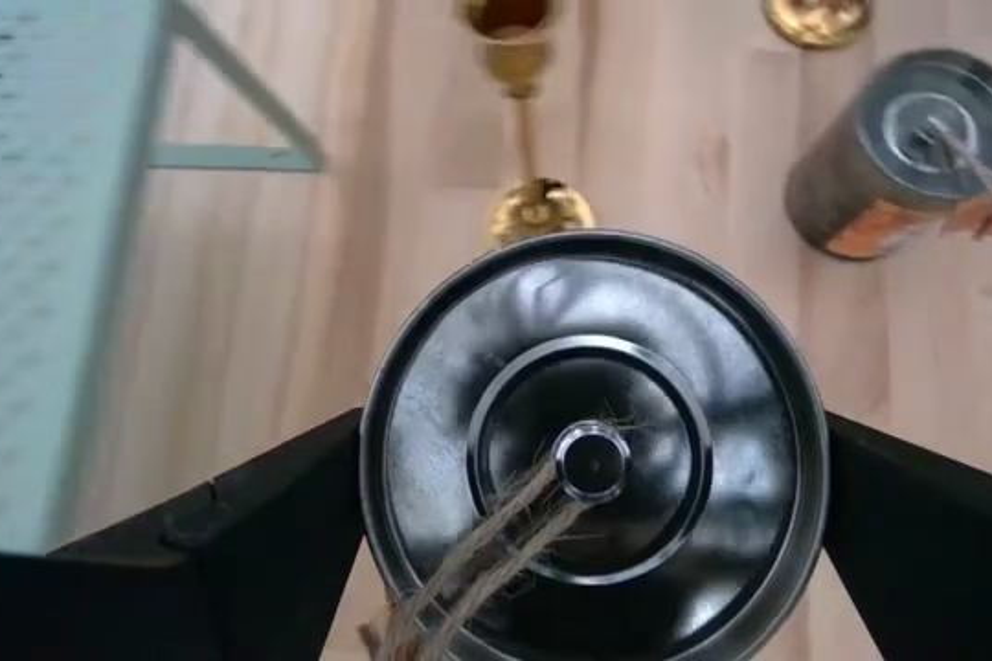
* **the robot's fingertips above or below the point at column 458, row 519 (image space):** above
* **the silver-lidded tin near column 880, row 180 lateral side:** right
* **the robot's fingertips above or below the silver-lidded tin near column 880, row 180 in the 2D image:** below
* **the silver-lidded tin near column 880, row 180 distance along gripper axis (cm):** 18.5
